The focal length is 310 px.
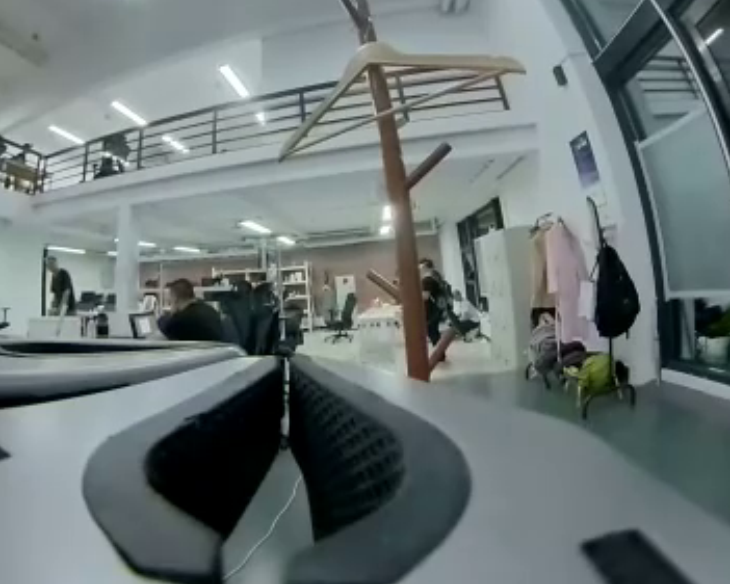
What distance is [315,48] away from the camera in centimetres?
384.0

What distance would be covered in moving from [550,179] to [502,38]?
5.844 ft

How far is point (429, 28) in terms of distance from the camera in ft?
12.209

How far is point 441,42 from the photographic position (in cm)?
370.6

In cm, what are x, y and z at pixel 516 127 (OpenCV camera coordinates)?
(195.1, -186.0, 344.2)

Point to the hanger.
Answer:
(414, 67)

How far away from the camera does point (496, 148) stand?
3504 mm

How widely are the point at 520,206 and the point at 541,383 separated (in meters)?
2.172

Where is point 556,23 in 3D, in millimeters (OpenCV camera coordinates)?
(2194, -2527, 2368)

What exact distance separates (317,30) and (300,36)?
29.8 cm

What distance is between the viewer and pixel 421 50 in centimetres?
372.5

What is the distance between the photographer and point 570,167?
2.777 meters

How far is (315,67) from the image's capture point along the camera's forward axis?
151.07 inches

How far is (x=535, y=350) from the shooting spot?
10.296 feet

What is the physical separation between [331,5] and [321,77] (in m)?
1.407
